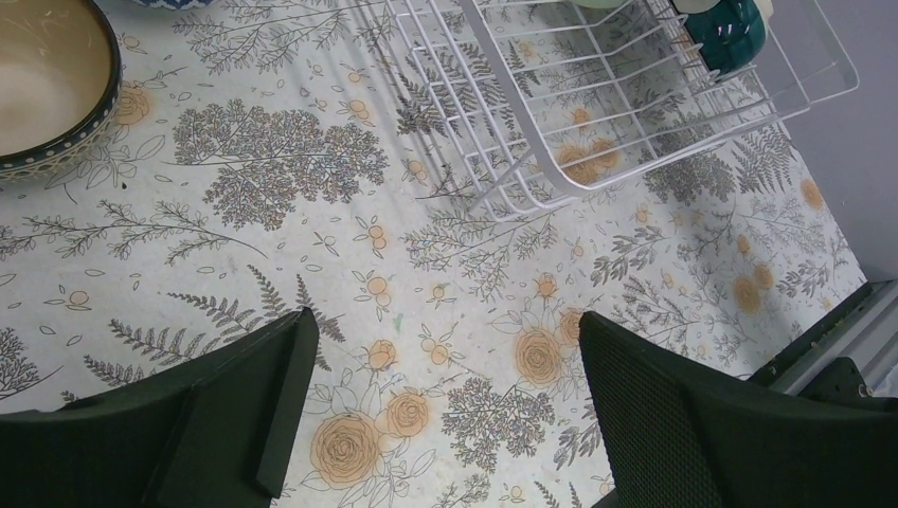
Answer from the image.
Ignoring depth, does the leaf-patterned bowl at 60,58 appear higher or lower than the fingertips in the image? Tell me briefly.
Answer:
In the image, the leaf-patterned bowl at 60,58 appears higher than the fingertips.
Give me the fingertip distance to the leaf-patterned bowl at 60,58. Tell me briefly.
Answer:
The straight-line distance between the gripper tips and the leaf-patterned bowl at 60,58 is 25.6 centimeters.
